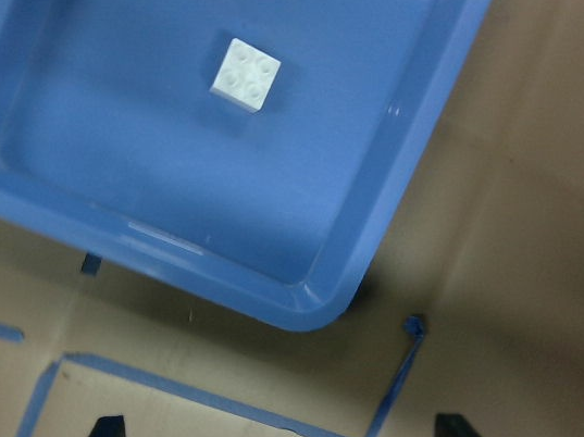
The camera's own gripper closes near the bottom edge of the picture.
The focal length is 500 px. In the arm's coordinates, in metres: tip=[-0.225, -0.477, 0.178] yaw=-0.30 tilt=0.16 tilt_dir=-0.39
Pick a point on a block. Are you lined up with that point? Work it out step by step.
Block: pixel (248, 70)
Spot straight below the gripper: (223, 301)
Gap right in the picture ≈ 0.019 m
Gap up in the picture ≈ 0.141 m
Picture right, in the arm's axes = (cos(yaw), sin(yaw)) = (cos(-0.30), sin(-0.30)) = (0.955, -0.296)
Picture up, in the arm's axes = (-sin(yaw), cos(yaw)) = (0.296, 0.955)
Move = gap right · picture right + gap up · picture up = 0.019 · (0.955, -0.296) + 0.141 · (0.296, 0.955) = (0.060, 0.129) m
Target = tip + move = (-0.225, -0.477) + (0.060, 0.129) = (-0.165, -0.348) m
Distance to move = √(0.060² + 0.129²) = 0.142 m
Lined up (within 0.02 m)? 0.142 ≥ 0.02, so no
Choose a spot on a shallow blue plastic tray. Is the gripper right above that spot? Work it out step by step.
Shallow blue plastic tray: pixel (84, 132)
Spot straight below the gripper: (223, 301)
Gap right in the picture ≈ -0.081 m
Gap up in the picture ≈ 0.107 m
Picture right, in the arm's axes = (cos(yaw), sin(yaw)) = (cos(-0.30), sin(-0.30)) = (0.955, -0.296)
Picture up, in the arm's axes = (-sin(yaw), cos(yaw)) = (0.296, 0.955)
Move = gap right · picture right + gap up · picture up = -0.081 · (0.955, -0.296) + 0.107 · (0.296, 0.955) = (-0.046, 0.126) m
Target = tip + move = (-0.225, -0.477) + (-0.046, 0.126) = (-0.271, -0.351) m
Distance to move = √((-0.046)² + 0.126²) = 0.134 m
Lined up (within 0.02 m)? 0.134 ≥ 0.02, so no
